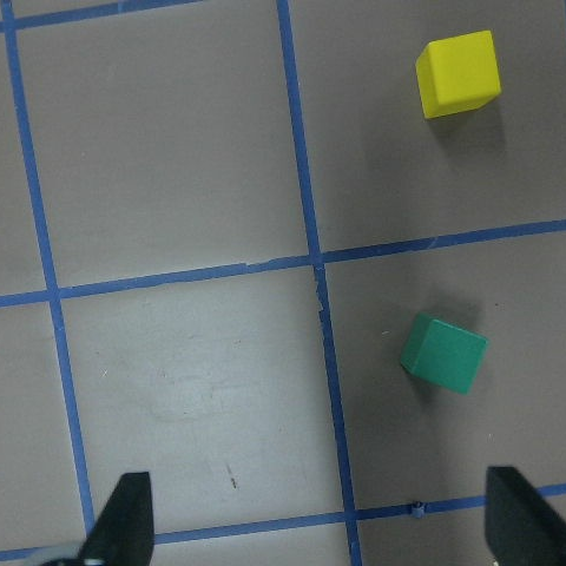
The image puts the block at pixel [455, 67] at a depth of 16.7 inches.
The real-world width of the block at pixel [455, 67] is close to 2.5 inches.
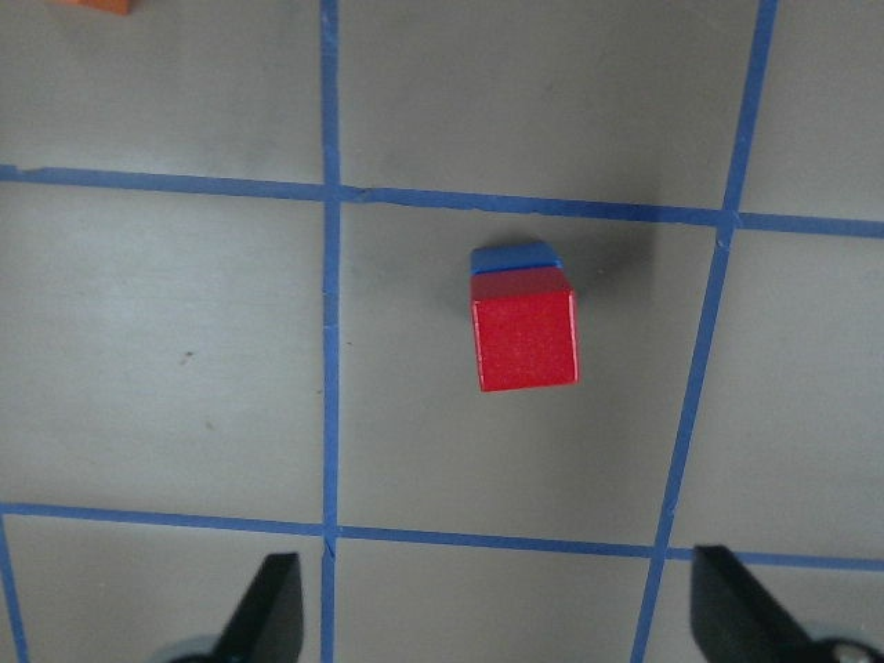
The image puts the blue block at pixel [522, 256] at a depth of 14.4 inches.
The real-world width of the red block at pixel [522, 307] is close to 1.9 inches.
